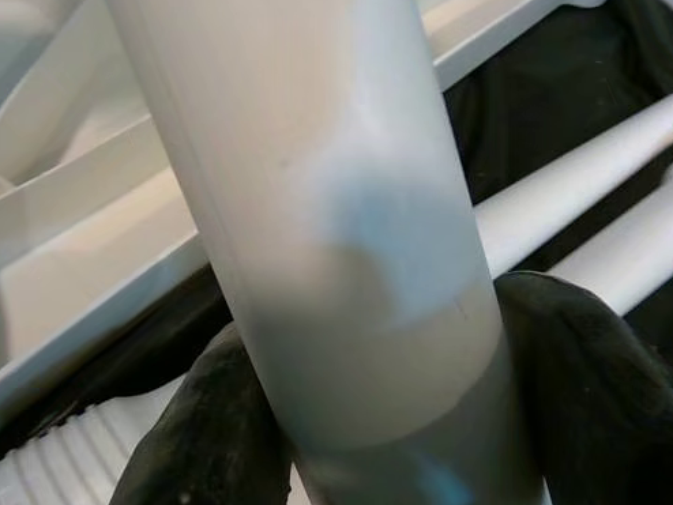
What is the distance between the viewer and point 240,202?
6.2 centimetres

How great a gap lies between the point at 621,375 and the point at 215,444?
0.149 feet

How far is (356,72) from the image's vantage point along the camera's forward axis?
0.061m

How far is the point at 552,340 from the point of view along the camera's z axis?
67 mm

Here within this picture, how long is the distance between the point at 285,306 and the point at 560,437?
0.036m

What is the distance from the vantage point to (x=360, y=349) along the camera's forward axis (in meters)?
0.065

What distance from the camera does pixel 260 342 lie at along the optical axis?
6.8 centimetres

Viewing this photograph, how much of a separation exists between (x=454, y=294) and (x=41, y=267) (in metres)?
0.190

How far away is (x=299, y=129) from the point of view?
6.0 cm

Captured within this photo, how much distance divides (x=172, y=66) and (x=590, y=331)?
57 mm

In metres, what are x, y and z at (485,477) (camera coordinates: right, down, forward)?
(0.020, 0.029, 0.072)

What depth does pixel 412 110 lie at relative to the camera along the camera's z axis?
6.5 centimetres

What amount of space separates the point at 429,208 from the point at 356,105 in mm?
15

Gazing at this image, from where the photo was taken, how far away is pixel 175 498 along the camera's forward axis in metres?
0.057

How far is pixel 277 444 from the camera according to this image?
7.3 cm

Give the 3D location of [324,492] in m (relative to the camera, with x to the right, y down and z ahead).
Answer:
(-0.001, 0.032, 0.075)

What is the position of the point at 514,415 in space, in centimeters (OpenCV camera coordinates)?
(2.4, 2.2, 7.3)
